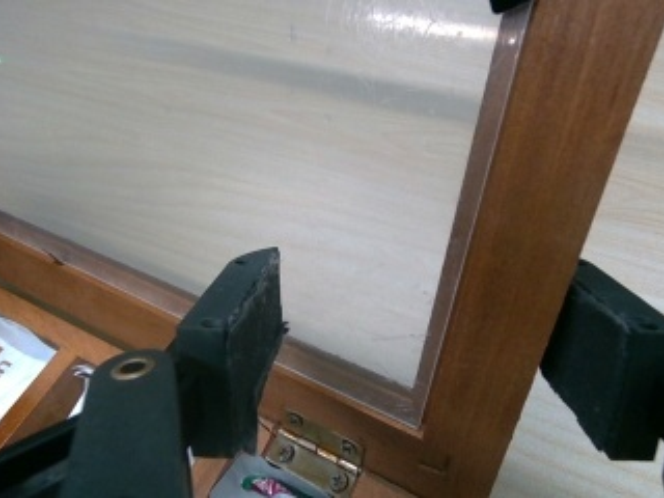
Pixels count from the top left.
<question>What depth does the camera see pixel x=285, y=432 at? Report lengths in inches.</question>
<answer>4.8 in, roughly.</answer>
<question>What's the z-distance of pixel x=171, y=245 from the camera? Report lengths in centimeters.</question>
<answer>Around 23.3 cm.</answer>
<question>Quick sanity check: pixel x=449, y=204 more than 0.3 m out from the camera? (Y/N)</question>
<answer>N</answer>
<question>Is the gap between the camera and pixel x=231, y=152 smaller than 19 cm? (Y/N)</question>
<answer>N</answer>
